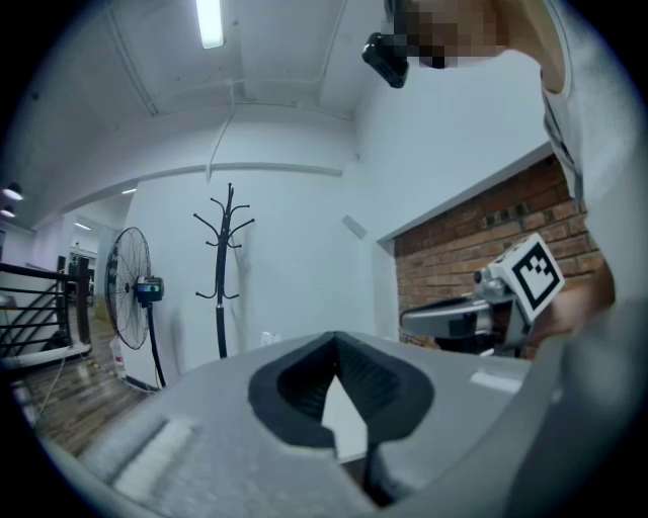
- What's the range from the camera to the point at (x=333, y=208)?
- approx. 1.272 meters
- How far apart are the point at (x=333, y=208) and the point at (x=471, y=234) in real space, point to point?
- approx. 0.999 meters
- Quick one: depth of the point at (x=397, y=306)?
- approx. 1.059 meters
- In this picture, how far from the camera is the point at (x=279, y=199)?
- approx. 1.182 meters
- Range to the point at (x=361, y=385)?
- approx. 0.072 meters
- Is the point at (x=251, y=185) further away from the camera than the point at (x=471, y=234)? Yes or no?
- yes
